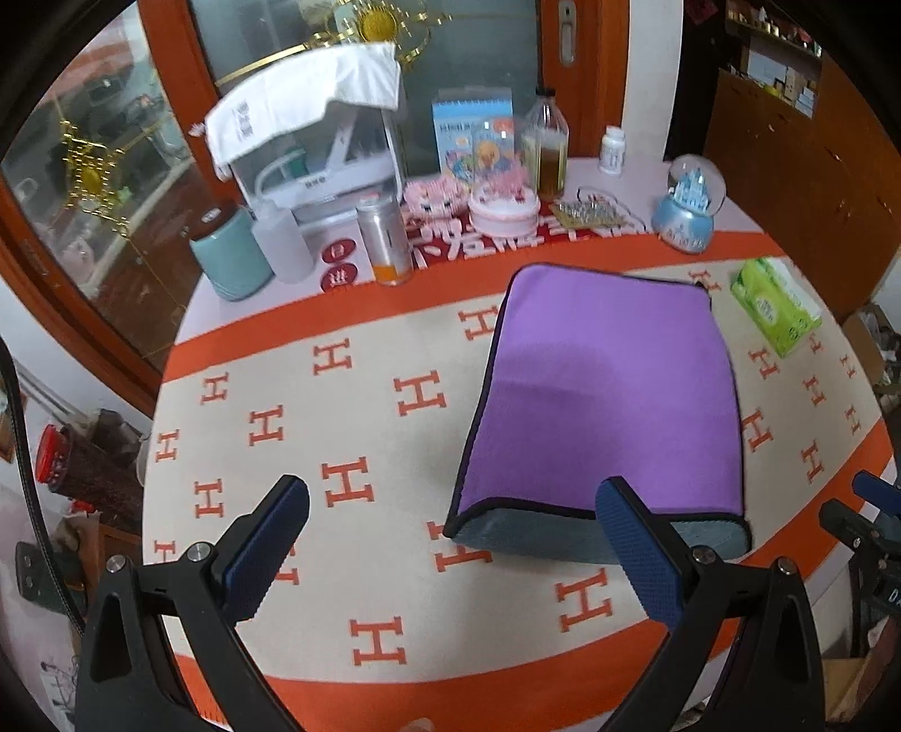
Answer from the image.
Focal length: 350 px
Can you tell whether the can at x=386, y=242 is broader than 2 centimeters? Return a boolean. True
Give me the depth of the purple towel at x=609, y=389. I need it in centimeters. The depth is 31.8 centimeters.
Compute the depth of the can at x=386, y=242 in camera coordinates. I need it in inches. Around 14.8 inches.
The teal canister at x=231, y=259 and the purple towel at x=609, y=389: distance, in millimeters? My estimate is 505 millimeters.
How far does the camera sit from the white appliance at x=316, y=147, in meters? Somewhere near 0.398 meters.
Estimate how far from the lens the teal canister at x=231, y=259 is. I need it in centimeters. Roughly 39.9 centimeters.
